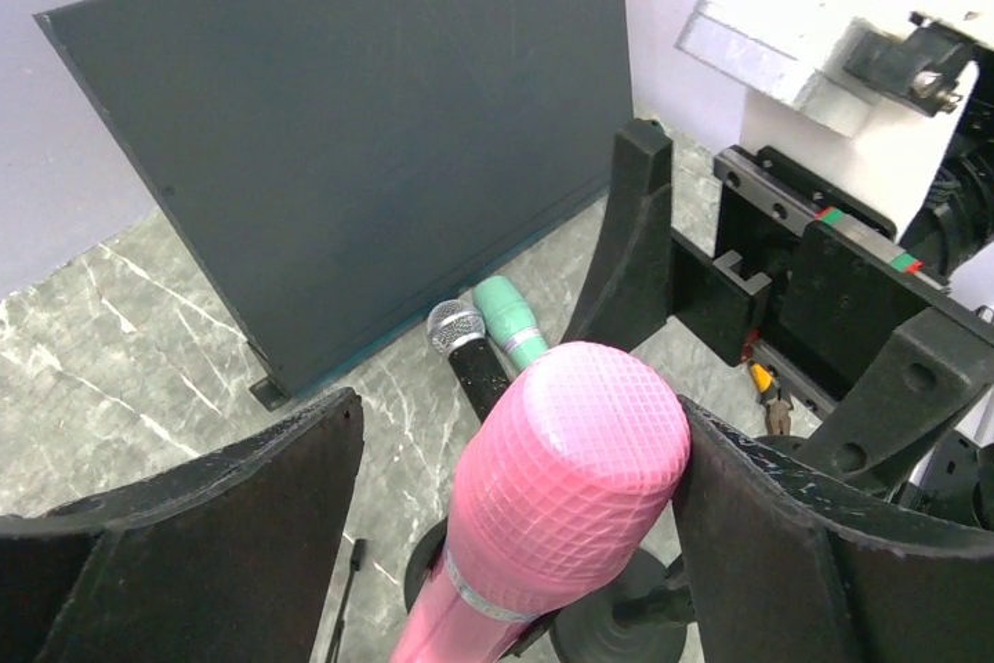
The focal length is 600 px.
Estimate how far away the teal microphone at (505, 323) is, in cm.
54.9
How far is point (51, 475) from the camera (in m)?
0.45
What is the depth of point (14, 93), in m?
0.42
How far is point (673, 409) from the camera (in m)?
0.12
